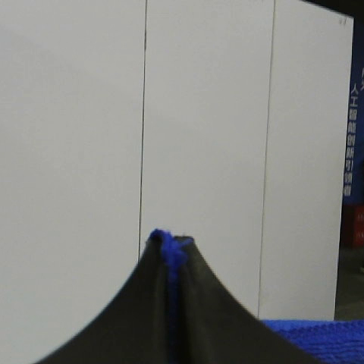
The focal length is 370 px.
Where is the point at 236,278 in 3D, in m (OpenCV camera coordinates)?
(0.173, 0.303, 1.211)

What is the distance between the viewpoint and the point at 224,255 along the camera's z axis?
117.9 centimetres

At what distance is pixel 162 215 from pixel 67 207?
0.879 feet

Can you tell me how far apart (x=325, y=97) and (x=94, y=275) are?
986 mm

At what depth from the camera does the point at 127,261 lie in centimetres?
101.2

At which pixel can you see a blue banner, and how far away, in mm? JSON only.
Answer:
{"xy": [363, 129], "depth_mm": 5923}

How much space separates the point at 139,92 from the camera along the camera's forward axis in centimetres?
96.5

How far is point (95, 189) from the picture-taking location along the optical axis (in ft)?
3.073

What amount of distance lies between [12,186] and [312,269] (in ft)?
3.483

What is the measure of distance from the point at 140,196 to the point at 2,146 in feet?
1.183

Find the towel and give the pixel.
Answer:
(351, 338)

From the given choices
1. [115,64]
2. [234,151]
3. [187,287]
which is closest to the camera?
[187,287]

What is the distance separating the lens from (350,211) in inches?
217.89

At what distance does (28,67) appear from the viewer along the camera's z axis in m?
0.806

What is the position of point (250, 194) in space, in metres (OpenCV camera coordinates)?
(0.218, 0.039, 1.206)

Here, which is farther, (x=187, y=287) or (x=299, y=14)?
(x=299, y=14)

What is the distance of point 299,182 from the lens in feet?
4.299

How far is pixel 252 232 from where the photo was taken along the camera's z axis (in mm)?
1224

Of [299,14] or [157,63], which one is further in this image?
[299,14]
